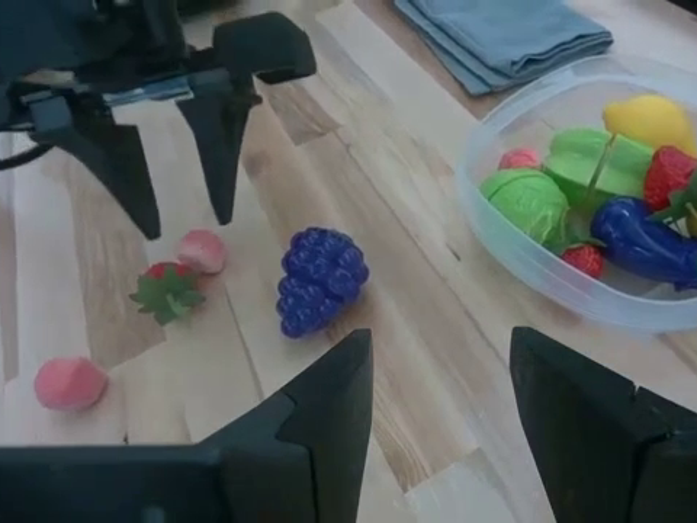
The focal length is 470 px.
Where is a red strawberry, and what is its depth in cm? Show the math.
Location: (588, 260)
Opposite edges: (570, 248), (603, 267)
Span in the image = sqrt((603 - 570)**2 + (267 - 248)**2) = 38 px
Real span ~ 2.0 cm
Depth = focal length * real span / span in the image = 470 * 2.0 / 38 = 24.7 cm
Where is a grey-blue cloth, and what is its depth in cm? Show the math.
Location: (501, 41)
Opposite edges: (430, 47), (607, 47)
Span in the image = 607 - 430 = 177 px
Real span ~ 15.0 cm
Depth = focal length * real span / span in the image = 470 * 15.0 / 177 = 39.8 cm
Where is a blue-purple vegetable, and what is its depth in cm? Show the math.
Location: (673, 259)
Opposite edges: (645, 277), (674, 230)
Span in the image = sqrt((674 - 645)**2 + (277 - 230)**2) = 55 px
Real span ~ 2.8 cm
Depth = focal length * real span / span in the image = 470 * 2.8 / 55 = 23.9 cm
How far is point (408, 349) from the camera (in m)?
0.265
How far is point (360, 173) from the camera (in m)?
0.350
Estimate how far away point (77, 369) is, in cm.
25.7
